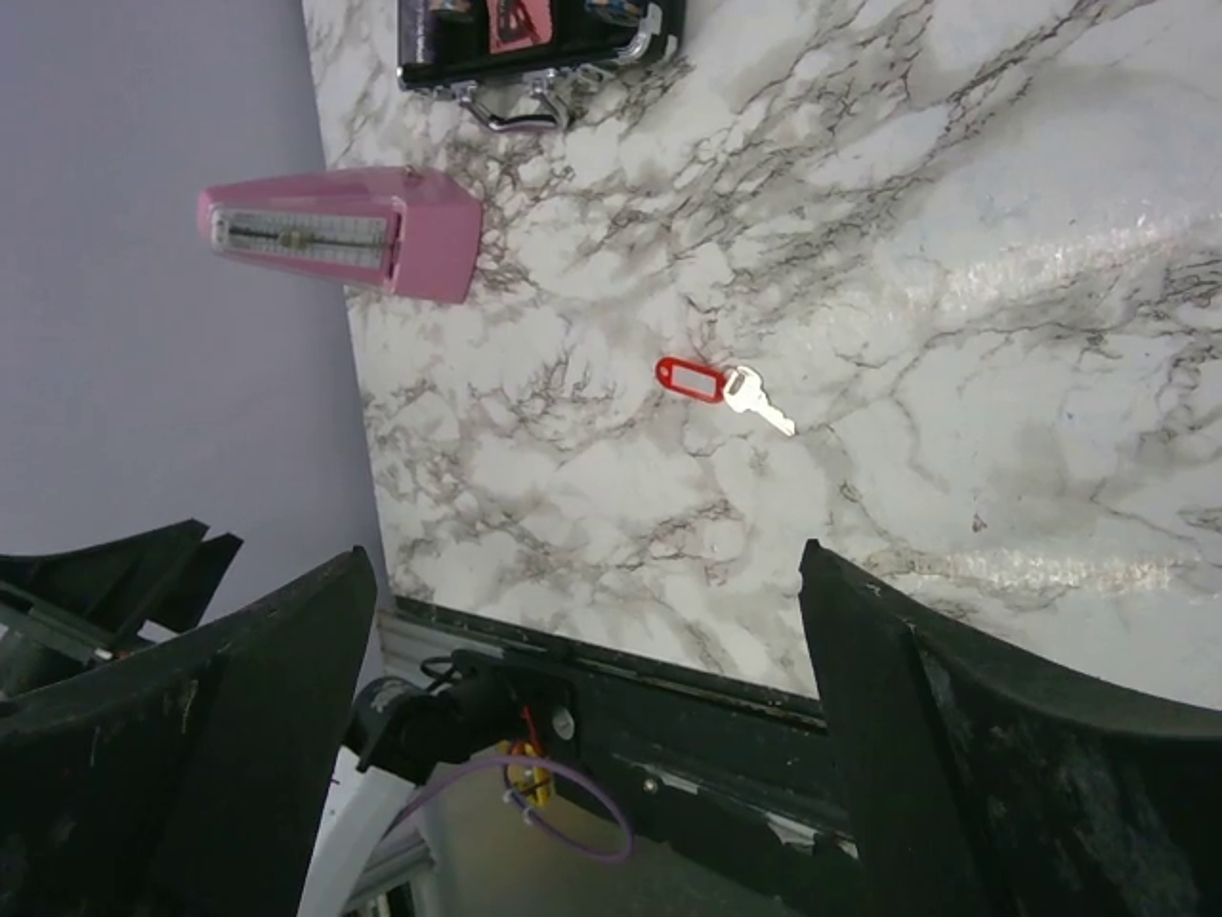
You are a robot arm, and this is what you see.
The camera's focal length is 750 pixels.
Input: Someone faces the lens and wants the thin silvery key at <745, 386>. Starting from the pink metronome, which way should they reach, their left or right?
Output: Left
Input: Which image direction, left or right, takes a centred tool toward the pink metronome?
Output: Left
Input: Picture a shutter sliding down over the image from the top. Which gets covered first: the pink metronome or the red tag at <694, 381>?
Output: The pink metronome
